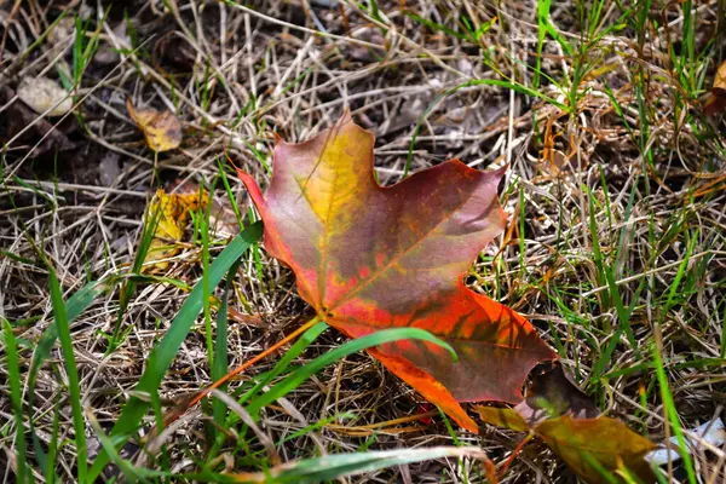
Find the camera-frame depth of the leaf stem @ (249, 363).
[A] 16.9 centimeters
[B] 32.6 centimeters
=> B
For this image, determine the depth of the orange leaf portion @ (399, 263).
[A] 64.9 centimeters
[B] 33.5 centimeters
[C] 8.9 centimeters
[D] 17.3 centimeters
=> B
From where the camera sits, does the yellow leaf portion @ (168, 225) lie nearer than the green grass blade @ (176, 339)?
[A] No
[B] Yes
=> A
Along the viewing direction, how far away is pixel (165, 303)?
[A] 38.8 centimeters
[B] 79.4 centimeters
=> A
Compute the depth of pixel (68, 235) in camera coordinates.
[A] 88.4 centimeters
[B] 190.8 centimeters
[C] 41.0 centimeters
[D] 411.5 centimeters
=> C
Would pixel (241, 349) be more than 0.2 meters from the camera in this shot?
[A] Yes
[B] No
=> A
